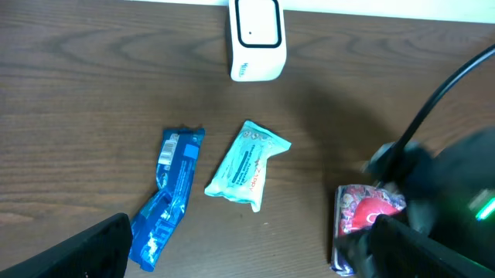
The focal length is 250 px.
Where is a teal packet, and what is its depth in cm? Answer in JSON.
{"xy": [237, 181], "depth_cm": 34.6}
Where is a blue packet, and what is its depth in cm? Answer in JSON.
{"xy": [155, 222], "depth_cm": 30.5}
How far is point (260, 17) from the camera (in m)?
0.388
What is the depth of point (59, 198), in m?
0.317
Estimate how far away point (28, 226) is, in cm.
30.1
